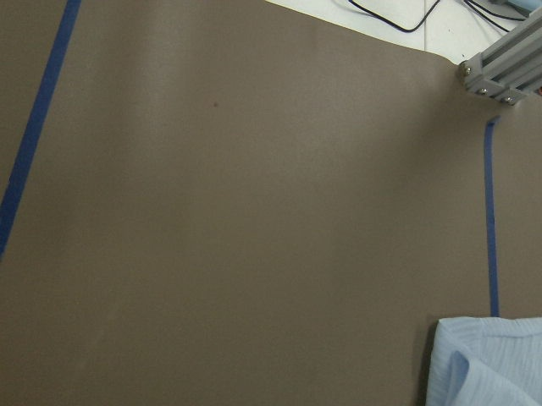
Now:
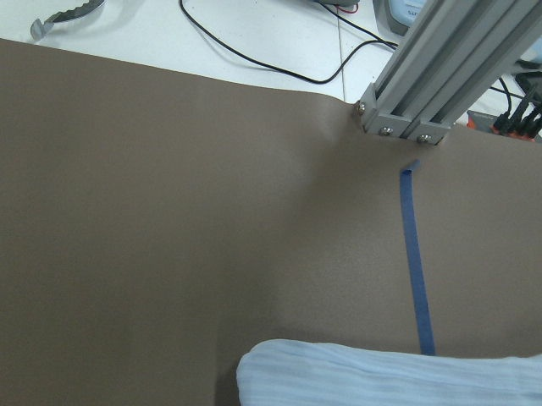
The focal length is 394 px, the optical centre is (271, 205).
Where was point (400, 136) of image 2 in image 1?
[491, 96]
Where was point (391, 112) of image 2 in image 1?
[492, 79]
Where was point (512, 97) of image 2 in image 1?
out of view
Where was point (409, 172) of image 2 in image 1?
[492, 124]
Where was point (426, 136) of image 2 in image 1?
[508, 98]
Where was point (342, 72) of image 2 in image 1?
[425, 22]
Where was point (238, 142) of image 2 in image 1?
[380, 89]
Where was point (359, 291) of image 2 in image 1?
[455, 205]
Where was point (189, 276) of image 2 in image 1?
[354, 183]
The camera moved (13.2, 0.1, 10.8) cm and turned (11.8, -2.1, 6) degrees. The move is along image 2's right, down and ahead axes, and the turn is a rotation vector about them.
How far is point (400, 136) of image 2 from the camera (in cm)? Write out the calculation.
Match in image 1: (491, 96)
Lens distortion: small
With the camera's turn undone = (491, 96) rotated by (-11.8, 2.1, -6) degrees = (493, 156)
Disparity in x = 493 − 400 = 93 px
Pixels from centre = 493 − 271 = 222 px
Depth = (focal length × move right − pixels from centre × move ahead) / disparity = (394 × 13.2 − 222 × 10.8) / 93 = (5200.8 − 2397.6) / 93 = 2803.2 / 93 = 30.1 cm
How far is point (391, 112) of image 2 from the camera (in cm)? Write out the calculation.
Match in image 1: (492, 79)
Lens distortion: small
With the camera's turn undone = (492, 79) rotated by (-11.8, 2.1, -6) degrees = (490, 140)
Disparity in x = 490 − 391 = 99 px
Pixels from centre = 490 − 271 = 219 px
Depth = (focal length × move right − pixels from centre × move ahead) / disparity = (394 × 13.2 − 219 × 10.8) / 99 = (5200.8 − 2365.2) / 99 = 2835.6 / 99 = 28.6 cm
